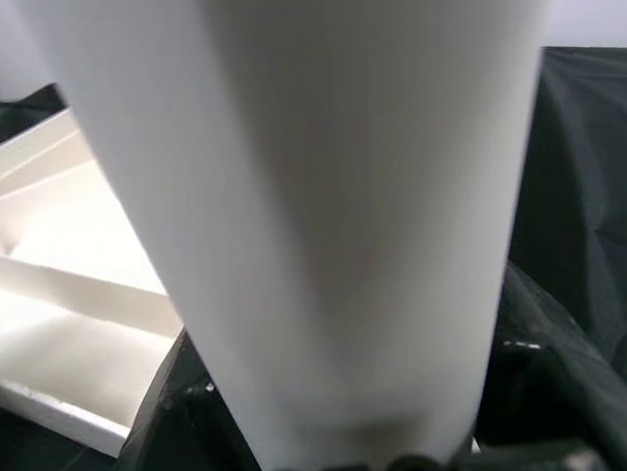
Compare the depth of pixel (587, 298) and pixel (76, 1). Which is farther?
Pixel (587, 298).
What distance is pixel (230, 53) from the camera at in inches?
~1.6 inches.
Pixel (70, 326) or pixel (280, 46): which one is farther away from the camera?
Pixel (70, 326).
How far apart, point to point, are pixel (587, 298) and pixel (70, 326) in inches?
~13.1 inches.
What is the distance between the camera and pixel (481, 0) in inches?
~1.6 inches.
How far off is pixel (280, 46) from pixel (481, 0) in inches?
~0.8 inches.
